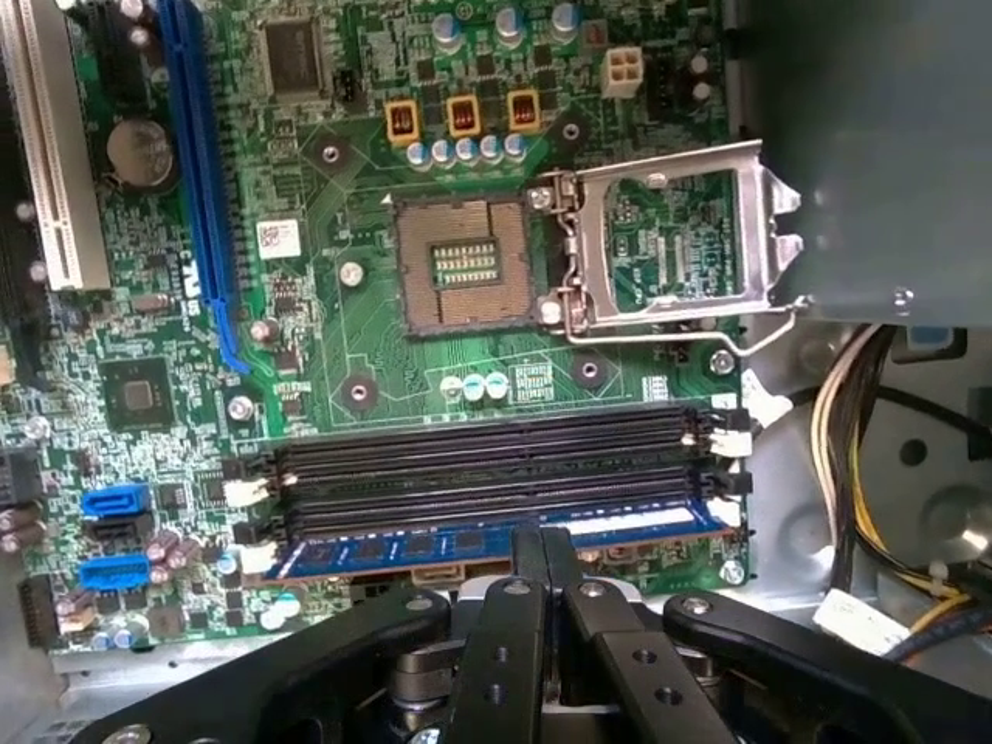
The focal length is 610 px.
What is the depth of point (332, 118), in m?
0.188
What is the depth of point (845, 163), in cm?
14.7
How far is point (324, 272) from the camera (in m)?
0.194
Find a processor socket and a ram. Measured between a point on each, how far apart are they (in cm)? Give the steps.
Processor socket: pixel (467, 264), depth ≈ 19.4 cm
Ram: pixel (467, 546), depth ≈ 18.5 cm
Offset across the image ≈ 8.7 cm
Depth offset = 19.4 - 18.5 = 0.9 cm
Total distance = √(offset across the image² + depth offset²) = √(8.7² + 0.9²) = 8.7 cm
